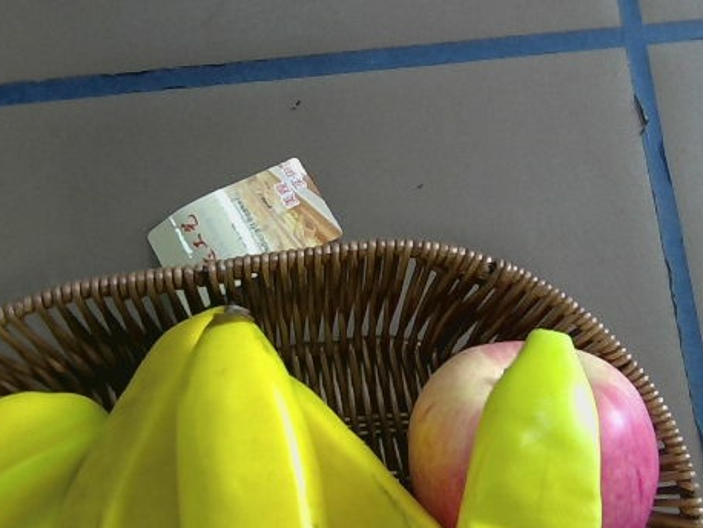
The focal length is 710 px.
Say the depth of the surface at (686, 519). approximately 10.1 in
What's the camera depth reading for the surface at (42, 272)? approximately 11.7 in
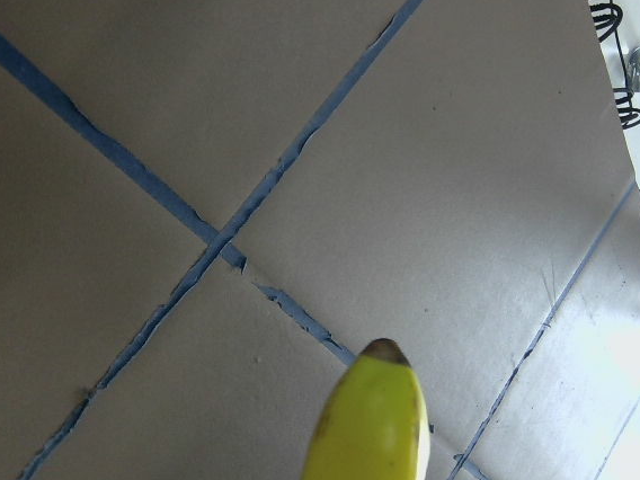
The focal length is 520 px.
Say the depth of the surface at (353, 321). approximately 15.8 in
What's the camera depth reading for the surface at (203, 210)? approximately 11.9 in
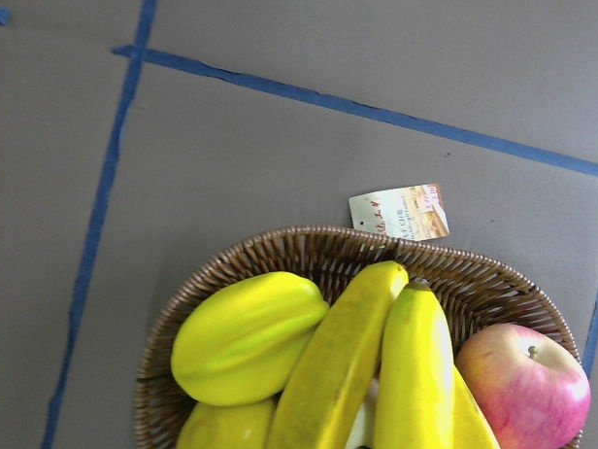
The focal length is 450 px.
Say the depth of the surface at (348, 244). approximately 11.9 in
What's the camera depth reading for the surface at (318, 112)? approximately 13.3 in
